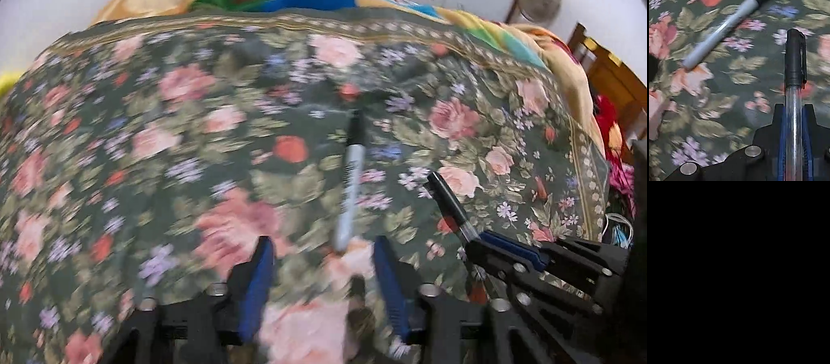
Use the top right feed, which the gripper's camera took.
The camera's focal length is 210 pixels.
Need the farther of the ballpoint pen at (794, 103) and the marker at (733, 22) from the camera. marker
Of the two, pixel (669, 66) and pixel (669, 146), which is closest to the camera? pixel (669, 146)
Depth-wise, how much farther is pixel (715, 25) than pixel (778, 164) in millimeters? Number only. 99
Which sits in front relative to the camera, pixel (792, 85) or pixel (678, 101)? pixel (792, 85)
